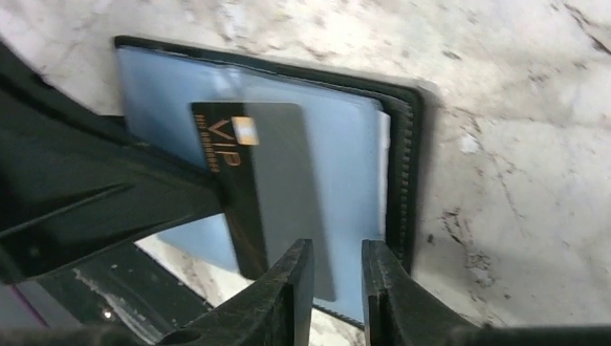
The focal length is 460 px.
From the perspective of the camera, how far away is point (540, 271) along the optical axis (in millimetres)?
133

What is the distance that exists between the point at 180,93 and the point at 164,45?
1.10 inches

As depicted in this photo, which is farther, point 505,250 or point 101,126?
point 101,126

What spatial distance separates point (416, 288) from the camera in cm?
9.7

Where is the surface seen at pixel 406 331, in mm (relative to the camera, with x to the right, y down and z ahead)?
(16, 26, 71)

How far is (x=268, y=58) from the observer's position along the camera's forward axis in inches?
6.89

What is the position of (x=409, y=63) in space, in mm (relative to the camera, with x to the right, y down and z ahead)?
(32, -34, 140)

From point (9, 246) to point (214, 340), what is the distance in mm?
145

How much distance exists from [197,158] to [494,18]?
0.133 metres

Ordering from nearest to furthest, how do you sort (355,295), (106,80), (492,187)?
1. (492,187)
2. (355,295)
3. (106,80)

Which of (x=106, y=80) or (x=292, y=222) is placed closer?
(x=292, y=222)

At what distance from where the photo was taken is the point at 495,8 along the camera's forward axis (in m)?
0.119

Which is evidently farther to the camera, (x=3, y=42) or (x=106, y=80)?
(x=106, y=80)

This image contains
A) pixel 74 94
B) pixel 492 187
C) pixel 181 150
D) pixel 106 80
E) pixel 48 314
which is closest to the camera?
pixel 492 187

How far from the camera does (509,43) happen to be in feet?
0.392

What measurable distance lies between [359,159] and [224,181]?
67 millimetres

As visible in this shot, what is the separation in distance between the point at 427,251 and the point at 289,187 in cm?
5.7

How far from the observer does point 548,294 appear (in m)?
0.134

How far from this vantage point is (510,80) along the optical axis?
12.2 centimetres

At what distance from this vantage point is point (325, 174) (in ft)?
0.539

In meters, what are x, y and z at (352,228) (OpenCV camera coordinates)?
(0.018, 0.020, 0.166)

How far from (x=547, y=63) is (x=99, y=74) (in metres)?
0.219

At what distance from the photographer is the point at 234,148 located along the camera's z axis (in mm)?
184
